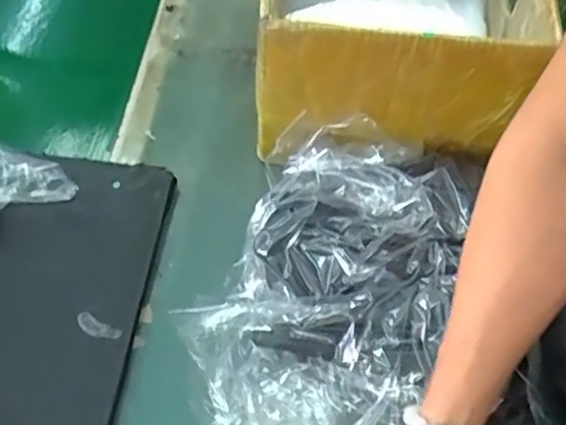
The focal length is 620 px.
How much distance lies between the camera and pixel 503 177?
42.1 cm

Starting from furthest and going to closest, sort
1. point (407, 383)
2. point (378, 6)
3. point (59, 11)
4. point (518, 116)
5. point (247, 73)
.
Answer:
point (59, 11), point (378, 6), point (247, 73), point (407, 383), point (518, 116)

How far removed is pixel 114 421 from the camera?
57.3cm

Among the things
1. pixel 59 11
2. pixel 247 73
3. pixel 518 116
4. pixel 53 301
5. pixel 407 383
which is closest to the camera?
pixel 518 116

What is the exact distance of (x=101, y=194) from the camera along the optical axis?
27.59 inches

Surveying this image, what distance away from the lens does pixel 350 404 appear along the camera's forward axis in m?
0.583

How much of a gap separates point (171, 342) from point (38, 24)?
99.9 cm

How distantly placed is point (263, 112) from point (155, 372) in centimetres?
30.5

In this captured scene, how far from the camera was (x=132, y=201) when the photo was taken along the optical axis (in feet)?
2.344

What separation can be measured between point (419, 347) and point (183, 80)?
0.478m

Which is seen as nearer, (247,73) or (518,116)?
(518,116)

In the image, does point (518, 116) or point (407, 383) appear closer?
point (518, 116)

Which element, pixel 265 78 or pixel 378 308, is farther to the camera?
pixel 265 78

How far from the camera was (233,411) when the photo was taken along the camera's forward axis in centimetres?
58.3

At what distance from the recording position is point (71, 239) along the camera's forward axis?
65.7cm

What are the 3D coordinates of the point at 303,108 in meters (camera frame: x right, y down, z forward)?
(0.023, -0.113, 0.683)

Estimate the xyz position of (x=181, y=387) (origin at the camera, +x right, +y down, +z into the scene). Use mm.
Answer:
(-100, 173, 603)

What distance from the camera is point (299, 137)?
0.714m

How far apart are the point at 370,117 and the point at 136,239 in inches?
11.57

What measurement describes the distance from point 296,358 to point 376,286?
106 millimetres

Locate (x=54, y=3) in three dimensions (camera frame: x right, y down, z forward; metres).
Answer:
(-0.518, -0.472, 1.422)

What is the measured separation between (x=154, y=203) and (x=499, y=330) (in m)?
0.424

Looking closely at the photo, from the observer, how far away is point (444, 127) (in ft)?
2.240
